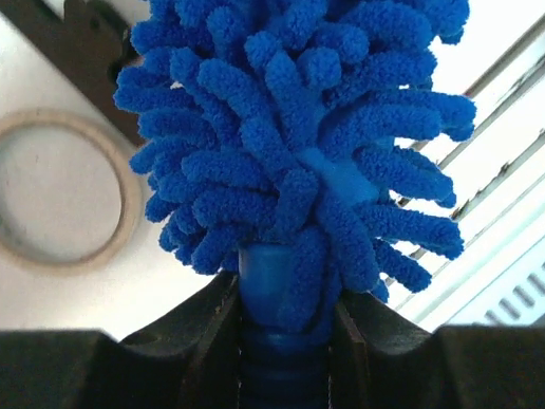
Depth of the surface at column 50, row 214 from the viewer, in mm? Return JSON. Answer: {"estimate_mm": 241}
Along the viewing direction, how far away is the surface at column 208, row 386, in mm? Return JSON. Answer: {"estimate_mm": 66}
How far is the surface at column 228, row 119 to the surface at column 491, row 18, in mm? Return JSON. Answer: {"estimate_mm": 181}
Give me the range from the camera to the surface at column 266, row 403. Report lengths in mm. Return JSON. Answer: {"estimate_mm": 101}
